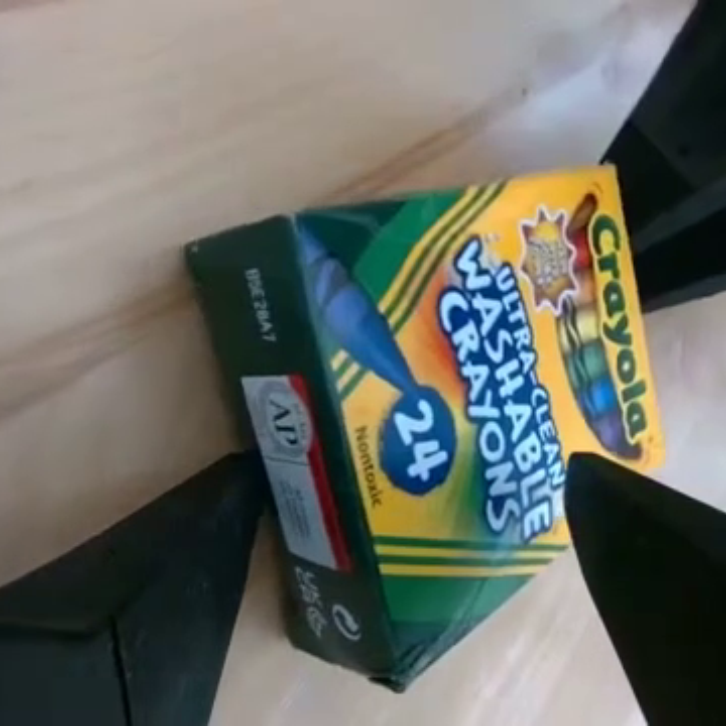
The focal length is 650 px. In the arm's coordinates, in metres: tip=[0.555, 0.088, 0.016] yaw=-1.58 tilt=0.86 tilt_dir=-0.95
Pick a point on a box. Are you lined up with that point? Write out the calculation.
Box: at (426, 321)
Where the gripper would land, going straight down: (410, 477)
Gap right in the image ≈ -0.006 m (measured parallel to the ground, though from here the point appears right of the landing spot)
Gap up in the image ≈ 0.025 m
Image right, in the arm's axes = (cos(yaw), sin(yaw)) = (cos(-1.58), sin(-1.58)) = (-0.009, -1.000)
Image up, in the arm's axes = (-sin(yaw), cos(yaw)) = (1.000, -0.009)
Move = gap right * image right + gap up * image up = -0.006 * (-0.009, -1.000) + 0.025 * (1.000, -0.009) = (0.025, 0.006) m
New position = tip + move = (0.555, 0.088) + (0.025, 0.006) = (0.580, 0.094) m
Distance to move = sqrt(0.025^2 + 0.006^2) = 0.026 m
Lined up (within 0.02 m)? 0.026 >= 0.02, so no
